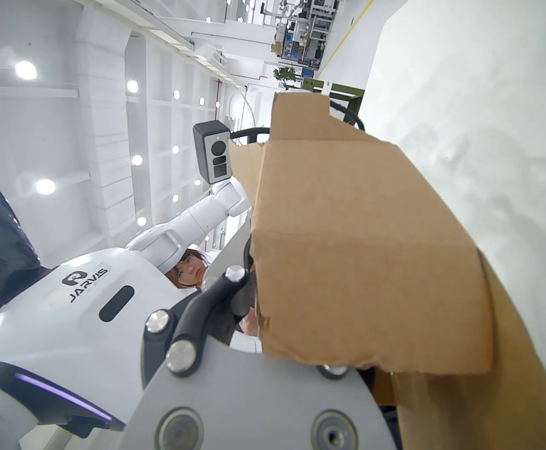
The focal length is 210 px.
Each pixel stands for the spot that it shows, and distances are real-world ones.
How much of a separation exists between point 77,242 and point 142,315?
5066 millimetres

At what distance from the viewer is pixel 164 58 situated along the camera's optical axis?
475.0 cm

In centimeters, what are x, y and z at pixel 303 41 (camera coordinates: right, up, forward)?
(82.8, 413.3, 456.9)

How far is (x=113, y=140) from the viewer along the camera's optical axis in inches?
156.44

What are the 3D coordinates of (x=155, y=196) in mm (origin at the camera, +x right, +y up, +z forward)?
(-3002, 553, 5376)

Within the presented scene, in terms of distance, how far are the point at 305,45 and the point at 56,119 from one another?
528.3 centimetres

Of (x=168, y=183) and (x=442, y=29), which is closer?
(x=442, y=29)

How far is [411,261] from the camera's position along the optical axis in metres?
0.063

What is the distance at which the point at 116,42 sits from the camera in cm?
349.9

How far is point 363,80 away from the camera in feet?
6.824

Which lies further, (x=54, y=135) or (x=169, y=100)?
(x=169, y=100)

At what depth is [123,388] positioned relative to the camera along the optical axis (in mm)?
270

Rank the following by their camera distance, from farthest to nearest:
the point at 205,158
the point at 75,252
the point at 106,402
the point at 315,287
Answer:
the point at 75,252 → the point at 106,402 → the point at 205,158 → the point at 315,287

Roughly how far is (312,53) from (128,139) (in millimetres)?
4714

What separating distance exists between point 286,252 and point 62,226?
520.8cm

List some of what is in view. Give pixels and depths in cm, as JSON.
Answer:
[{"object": "carton", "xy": [363, 255], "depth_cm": 6.5}]

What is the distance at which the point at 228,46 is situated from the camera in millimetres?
5169

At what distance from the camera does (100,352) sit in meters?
0.270
